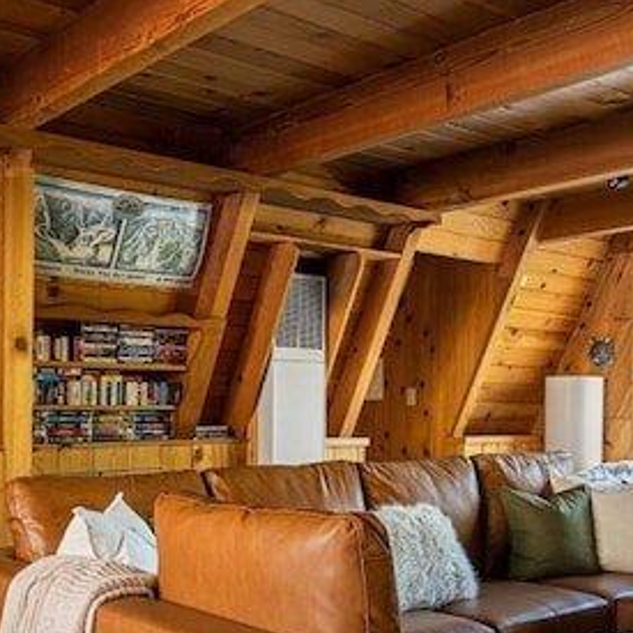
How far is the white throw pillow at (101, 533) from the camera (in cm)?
255.1
